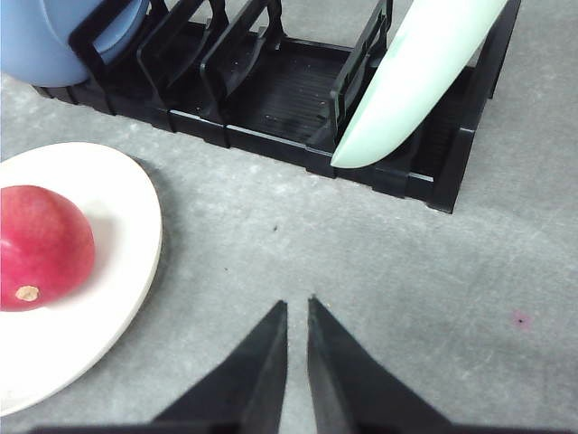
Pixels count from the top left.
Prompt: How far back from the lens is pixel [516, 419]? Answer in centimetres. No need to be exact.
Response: 21 centimetres

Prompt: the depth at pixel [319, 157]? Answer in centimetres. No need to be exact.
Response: 28 centimetres

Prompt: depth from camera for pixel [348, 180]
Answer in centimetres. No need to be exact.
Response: 29 centimetres

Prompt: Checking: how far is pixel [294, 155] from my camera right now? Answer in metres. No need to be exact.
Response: 0.30 metres

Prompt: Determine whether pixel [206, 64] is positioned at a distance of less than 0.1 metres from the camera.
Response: no

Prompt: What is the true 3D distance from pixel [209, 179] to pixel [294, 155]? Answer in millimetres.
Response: 70 millimetres

